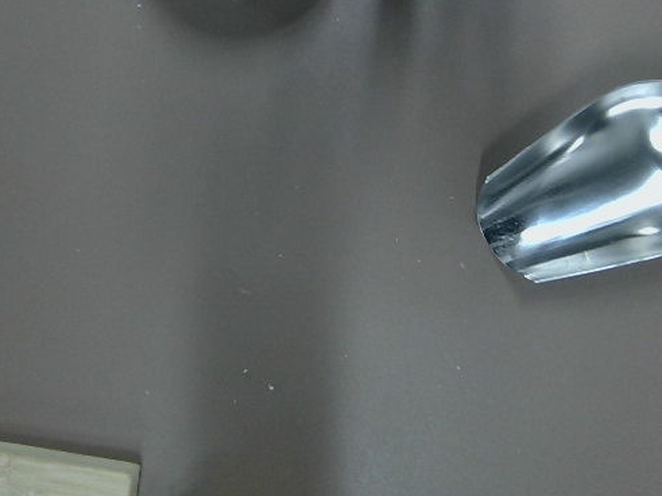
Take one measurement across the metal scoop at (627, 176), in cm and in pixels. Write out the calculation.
Physical span ≈ 10.0 cm
Edge pixels: (608, 92), (647, 260)
Span in pixels = √((647 − 608)² + (260 − 92)²) = 172 px
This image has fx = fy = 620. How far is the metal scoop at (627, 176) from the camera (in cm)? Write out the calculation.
Distance = focal length × physical span ÷ span in pixels = 620 × 10.0 ÷ 172 = 36.0 cm
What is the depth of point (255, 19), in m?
0.407
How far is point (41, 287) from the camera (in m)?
0.404
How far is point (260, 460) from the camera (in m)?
0.389
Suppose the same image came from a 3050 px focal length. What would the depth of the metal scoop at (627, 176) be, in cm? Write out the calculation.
Distance = focal length × physical span ÷ span in pixels = 3050 × 10.0 ÷ 172 = 177.3 cm
